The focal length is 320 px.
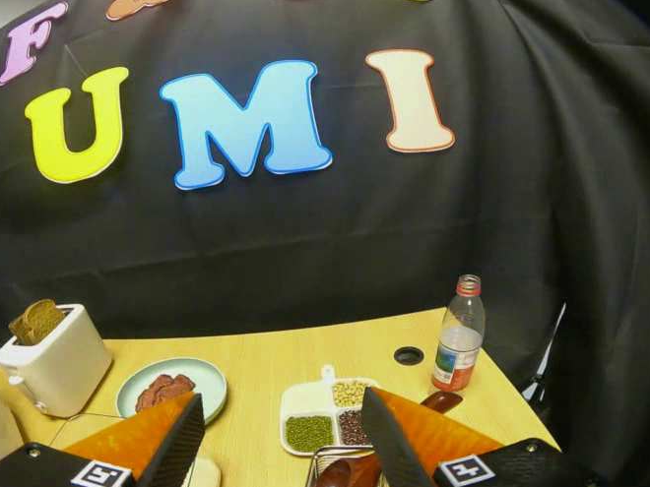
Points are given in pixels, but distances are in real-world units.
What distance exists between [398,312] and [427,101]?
58.2cm

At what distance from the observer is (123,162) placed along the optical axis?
23.11 inches

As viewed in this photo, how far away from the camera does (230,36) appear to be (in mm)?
557

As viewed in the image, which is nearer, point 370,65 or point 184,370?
point 184,370

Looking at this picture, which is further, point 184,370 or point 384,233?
point 384,233

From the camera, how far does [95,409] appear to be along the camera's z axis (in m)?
0.378

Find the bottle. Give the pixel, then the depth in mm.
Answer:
(458,334), 366 mm

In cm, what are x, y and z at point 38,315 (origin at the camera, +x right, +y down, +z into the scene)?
(-48.3, 13.3, 36.2)

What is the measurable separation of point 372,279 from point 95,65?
92.4cm

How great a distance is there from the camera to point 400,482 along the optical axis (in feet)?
0.251

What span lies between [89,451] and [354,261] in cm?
67.3

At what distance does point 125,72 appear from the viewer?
1.737ft

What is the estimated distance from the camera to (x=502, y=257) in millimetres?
697

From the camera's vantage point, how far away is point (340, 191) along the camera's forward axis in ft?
2.210

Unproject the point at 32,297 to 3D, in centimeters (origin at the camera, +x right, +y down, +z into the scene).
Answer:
(-81.4, 15.9, 59.1)

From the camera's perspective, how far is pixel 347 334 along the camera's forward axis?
613 mm

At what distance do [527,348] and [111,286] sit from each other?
1.107 m

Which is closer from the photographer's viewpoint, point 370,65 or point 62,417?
point 62,417
